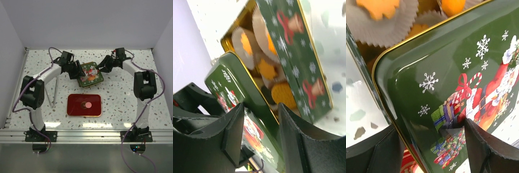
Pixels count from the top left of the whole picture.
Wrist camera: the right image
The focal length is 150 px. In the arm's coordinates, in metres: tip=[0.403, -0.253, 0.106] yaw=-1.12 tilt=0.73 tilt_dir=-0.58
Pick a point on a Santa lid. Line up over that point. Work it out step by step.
Santa lid: pixel (472, 74)
Where the gripper would land: (435, 120)
Offset right in the image ≈ 0.023 m
Offset up in the image ≈ 0.049 m
Image right, in the arm's axes = (cos(yaw), sin(yaw)) = (cos(-1.12), sin(-1.12)) = (0.436, -0.900)
Image up, in the arm's axes = (-sin(yaw), cos(yaw)) = (0.900, 0.436)
Move = offset right × image right + offset up × image up = 0.023 × (0.436, -0.900) + 0.049 × (0.900, 0.436) = (0.054, 0.001) m
New position = tip + move = (0.403, -0.253) + (0.054, 0.001) = (0.457, -0.252) m
Distance to move = √(0.054² + 0.001²) = 0.054 m
Lined up before the move (within 0.02 m)? 0.054 ≥ 0.02, so no
